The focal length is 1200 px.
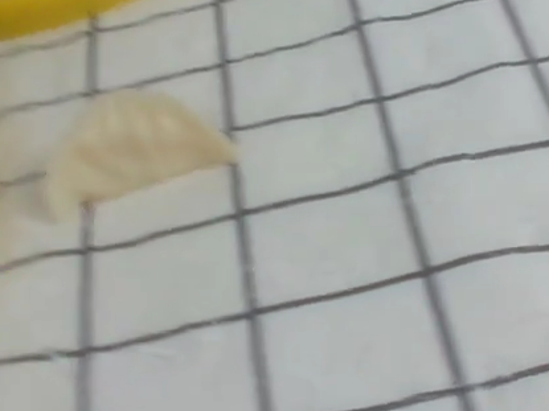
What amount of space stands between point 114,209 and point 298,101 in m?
0.07

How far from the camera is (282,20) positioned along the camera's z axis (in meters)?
0.42

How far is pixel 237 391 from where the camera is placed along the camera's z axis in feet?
0.99

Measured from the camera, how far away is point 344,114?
373 millimetres

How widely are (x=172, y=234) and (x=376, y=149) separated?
0.07m

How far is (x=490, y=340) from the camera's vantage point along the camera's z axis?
0.29 metres

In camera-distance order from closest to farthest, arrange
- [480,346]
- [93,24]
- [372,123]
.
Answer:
[480,346] < [372,123] < [93,24]

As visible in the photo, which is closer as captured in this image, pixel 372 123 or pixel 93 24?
pixel 372 123

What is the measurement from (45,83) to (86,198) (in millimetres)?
74

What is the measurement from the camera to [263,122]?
0.38 meters

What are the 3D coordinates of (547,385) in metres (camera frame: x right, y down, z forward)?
(0.063, 0.041, 0.278)

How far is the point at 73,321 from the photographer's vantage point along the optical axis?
0.34 meters

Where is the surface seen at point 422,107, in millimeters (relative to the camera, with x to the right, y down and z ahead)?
(45, -30, 365)

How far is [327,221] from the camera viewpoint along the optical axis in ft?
1.11

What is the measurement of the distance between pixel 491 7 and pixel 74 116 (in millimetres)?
143

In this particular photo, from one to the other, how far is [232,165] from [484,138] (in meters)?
0.08

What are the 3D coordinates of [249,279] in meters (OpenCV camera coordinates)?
(-0.007, 0.020, 0.330)

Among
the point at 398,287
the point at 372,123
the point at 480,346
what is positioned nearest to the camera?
the point at 480,346

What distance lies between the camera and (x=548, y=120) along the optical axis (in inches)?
13.65

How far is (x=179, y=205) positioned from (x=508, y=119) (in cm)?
10.0

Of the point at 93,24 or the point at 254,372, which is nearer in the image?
the point at 254,372

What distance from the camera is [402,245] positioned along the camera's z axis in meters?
0.32
